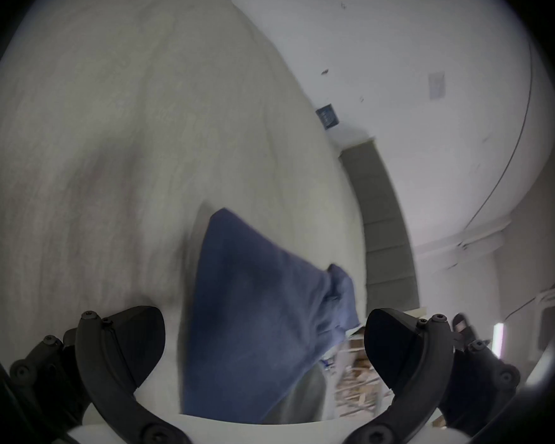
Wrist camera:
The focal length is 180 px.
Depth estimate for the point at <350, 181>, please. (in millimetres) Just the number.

1088

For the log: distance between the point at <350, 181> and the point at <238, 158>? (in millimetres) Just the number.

1077

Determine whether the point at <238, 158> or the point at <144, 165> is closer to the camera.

point at <144, 165>

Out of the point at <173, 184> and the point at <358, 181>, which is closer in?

point at <173, 184>

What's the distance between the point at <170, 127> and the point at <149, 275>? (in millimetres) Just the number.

96

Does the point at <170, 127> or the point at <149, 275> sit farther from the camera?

point at <170, 127>

